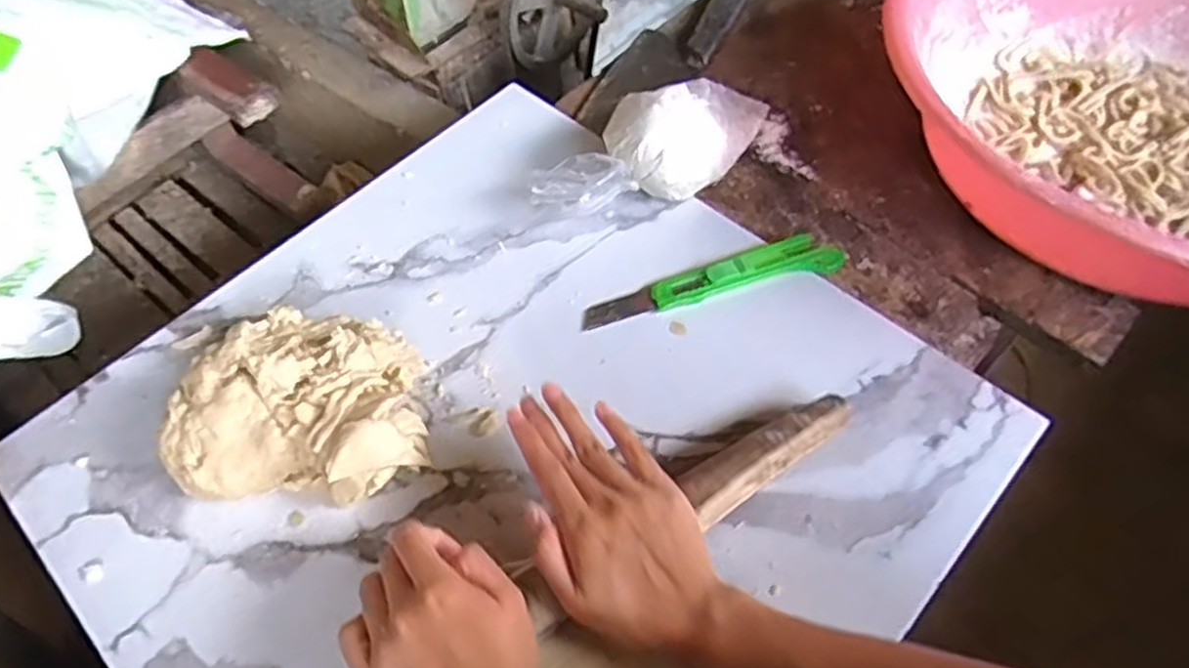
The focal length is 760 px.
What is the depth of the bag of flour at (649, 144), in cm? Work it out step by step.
Edge pixels: (532, 176), (764, 122)
Physical size: about 18.6 cm
Apparent size = sqrt((764 - 532)^2 + (176 - 122)^2) = 238 px
Depth = focal length * physical size / apparent size = 760 * 18.6 / 238 = 59.4 cm
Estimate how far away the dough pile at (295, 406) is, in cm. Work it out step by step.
Edge pixels: (159, 433), (428, 433)
Physical size: about 17.1 cm
Apparent size = 428 - 159 = 269 px
Depth = focal length * physical size / apparent size = 760 * 17.1 / 269 = 48.3 cm
